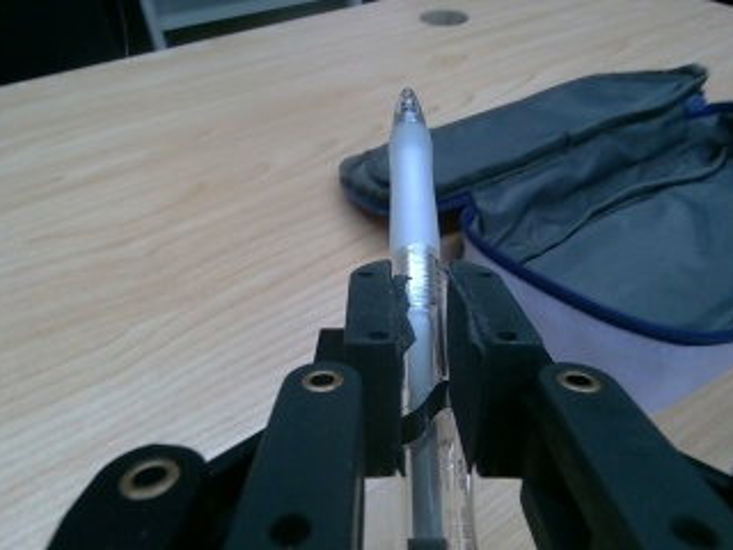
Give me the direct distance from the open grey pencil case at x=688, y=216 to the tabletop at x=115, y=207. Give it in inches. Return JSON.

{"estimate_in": 12}

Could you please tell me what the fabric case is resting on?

The fabric case is resting on the wooden tabletop.

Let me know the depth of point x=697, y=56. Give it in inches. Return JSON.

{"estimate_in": 16}

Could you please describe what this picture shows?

A black gripper holds a pen with a white grip above a light wood tabletop, with an open grey and pale fabric case with blue edging nearby.

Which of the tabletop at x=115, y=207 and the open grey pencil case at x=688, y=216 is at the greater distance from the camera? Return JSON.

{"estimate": "tabletop"}

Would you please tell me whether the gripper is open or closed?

The gripper is closed around a pen.

